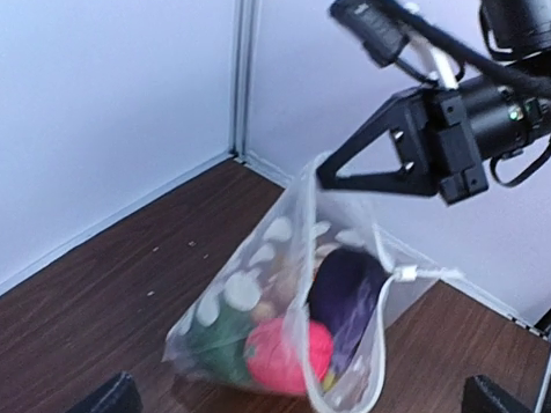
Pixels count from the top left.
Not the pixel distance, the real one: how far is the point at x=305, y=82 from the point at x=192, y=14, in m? roughly 0.231 m
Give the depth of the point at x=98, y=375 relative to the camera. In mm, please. roughly 426 mm
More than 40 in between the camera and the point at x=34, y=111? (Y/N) N
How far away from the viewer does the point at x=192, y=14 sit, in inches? roughly 23.3 in
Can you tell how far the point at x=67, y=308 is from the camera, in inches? roughly 19.4 in
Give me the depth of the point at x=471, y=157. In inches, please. roughly 7.8 in
